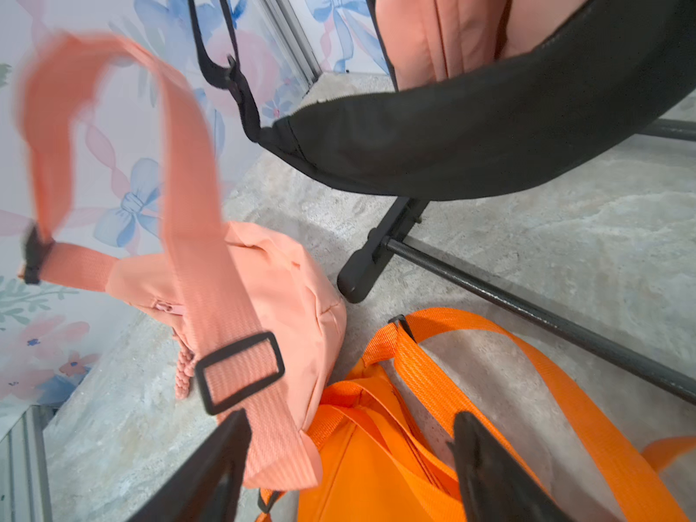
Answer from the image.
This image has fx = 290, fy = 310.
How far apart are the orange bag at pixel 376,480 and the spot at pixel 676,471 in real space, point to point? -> 18.1 centimeters
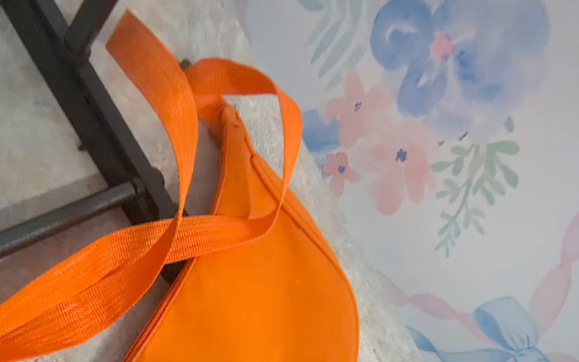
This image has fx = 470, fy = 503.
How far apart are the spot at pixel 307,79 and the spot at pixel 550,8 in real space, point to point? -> 22.5 centimeters
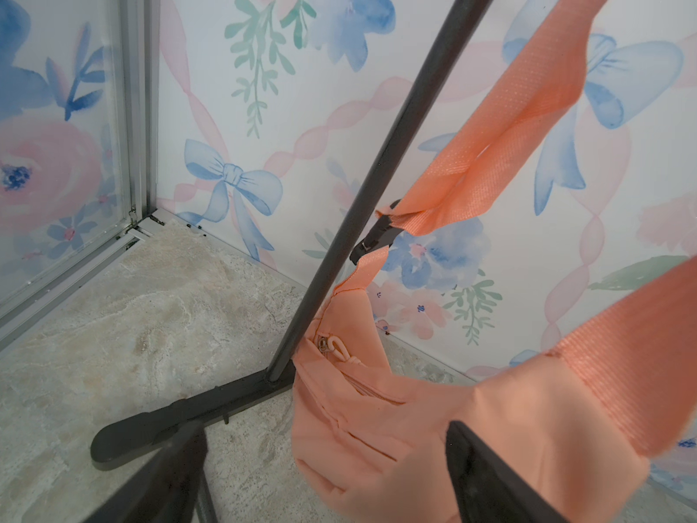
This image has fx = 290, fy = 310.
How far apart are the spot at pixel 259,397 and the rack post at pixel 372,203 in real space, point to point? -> 23.5 centimeters
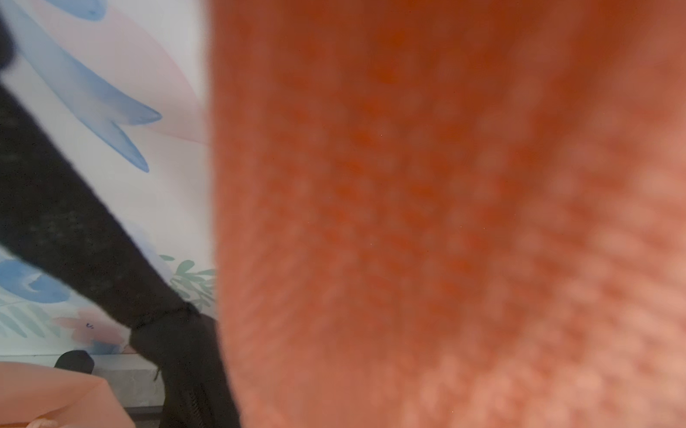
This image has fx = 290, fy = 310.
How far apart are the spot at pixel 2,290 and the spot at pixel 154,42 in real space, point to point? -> 28.3 centimeters
